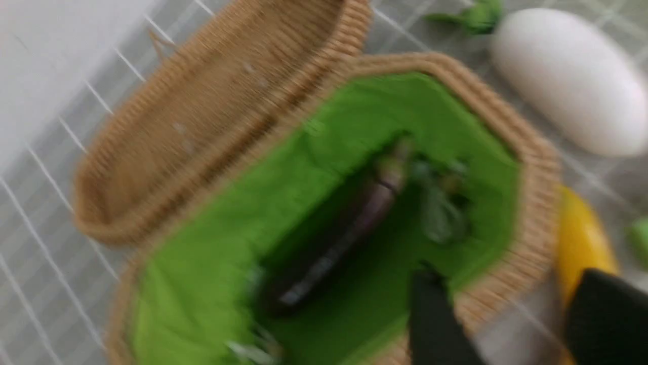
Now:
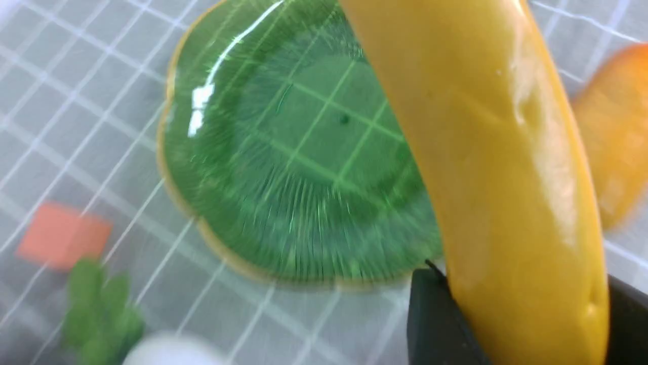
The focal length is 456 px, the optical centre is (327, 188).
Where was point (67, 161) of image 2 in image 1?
out of view
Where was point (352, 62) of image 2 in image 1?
out of view
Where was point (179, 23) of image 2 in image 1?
out of view
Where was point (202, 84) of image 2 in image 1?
out of view
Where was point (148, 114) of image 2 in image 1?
out of view
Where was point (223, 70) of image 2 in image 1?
out of view
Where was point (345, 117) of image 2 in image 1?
out of view
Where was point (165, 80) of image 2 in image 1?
out of view
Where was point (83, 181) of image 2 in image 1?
out of view
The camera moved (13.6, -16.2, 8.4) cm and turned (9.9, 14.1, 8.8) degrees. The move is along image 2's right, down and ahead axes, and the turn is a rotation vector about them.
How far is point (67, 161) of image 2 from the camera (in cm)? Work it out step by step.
Same point in image 1: out of view, so can't triangulate
Depth by eye ≈ 37.2 cm
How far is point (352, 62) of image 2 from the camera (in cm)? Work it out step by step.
Same point in image 1: out of view, so can't triangulate
Depth by eye ≈ 37.1 cm
